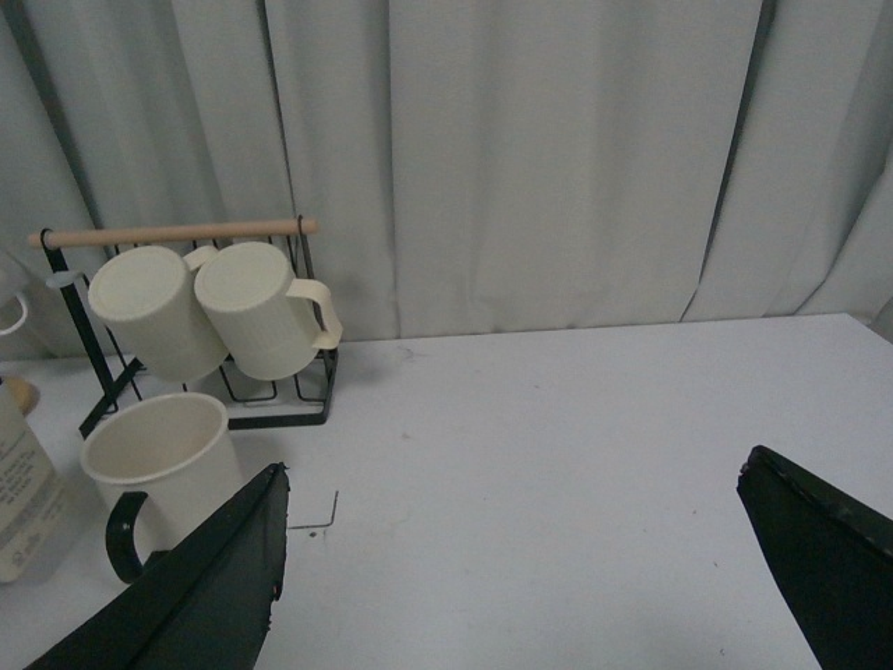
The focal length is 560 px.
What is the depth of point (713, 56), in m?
0.472
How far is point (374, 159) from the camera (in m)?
0.510
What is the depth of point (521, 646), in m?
0.335
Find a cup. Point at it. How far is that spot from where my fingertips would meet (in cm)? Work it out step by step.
Where the fingertips would meet: at (491, 466), depth ≈ 10.0 cm
Cup: at (258, 307), depth ≈ 41.5 cm
Ahead = object depth - fingertip depth = 41.5 - 10.0 = 31.5 cm
Right of the fingertips ≈ -14.9 cm
Down from the fingertips ≈ -4.8 cm
Total distance = √(ahead² + right² + down²) = √(31.5² + (-14.9)² + (-4.8)²) = 35.2 cm
